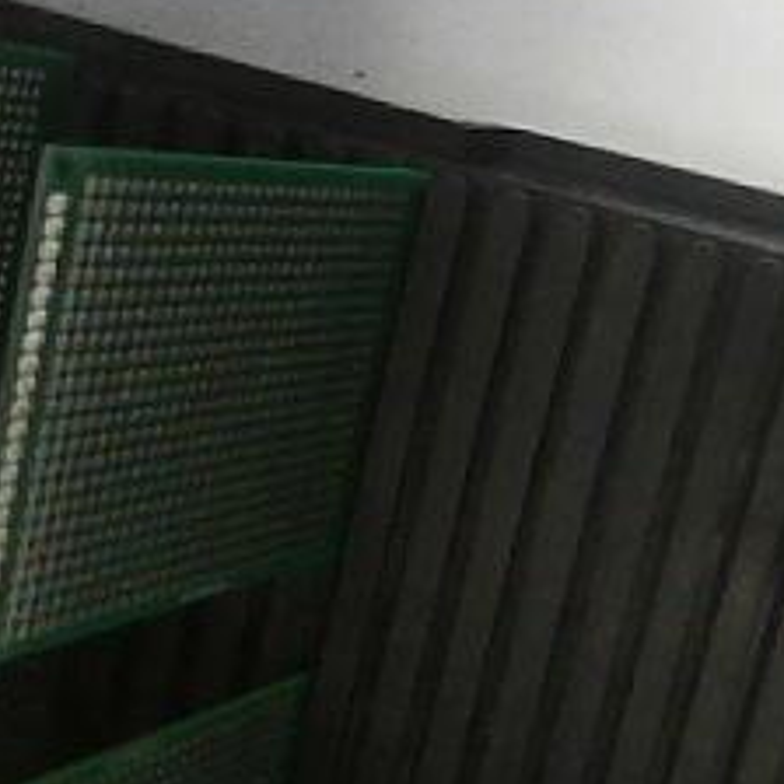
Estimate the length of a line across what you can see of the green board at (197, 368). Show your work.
Real span ≈ 5.9 cm
Endpoints: (157, 610), (233, 162)
Span in the image = √((233 - 157)² + (610 - 162)²) = 454 px
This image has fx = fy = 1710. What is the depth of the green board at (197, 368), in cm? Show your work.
Depth = focal length · real span / span in the image = 1710 · 5.9 / 454 = 22.2 cm
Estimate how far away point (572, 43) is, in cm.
27.7
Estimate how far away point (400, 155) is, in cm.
25.5
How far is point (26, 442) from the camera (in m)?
0.191
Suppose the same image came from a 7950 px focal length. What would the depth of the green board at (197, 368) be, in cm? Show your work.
Depth = focal length · real span / span in the image = 7950 · 5.9 / 454 = 103.3 cm
